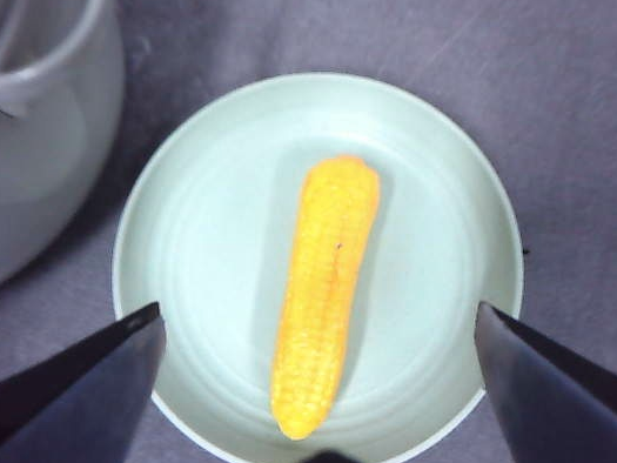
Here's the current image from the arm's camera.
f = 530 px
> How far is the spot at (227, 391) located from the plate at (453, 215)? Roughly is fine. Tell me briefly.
Roughly 15 centimetres.
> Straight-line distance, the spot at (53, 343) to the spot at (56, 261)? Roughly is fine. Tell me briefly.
4 centimetres
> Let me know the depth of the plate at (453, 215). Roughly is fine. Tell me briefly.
28 centimetres or so.
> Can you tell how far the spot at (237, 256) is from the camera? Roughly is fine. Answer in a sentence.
Its depth is about 29 centimetres.
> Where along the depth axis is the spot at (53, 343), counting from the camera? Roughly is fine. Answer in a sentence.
I'd estimate 29 centimetres.
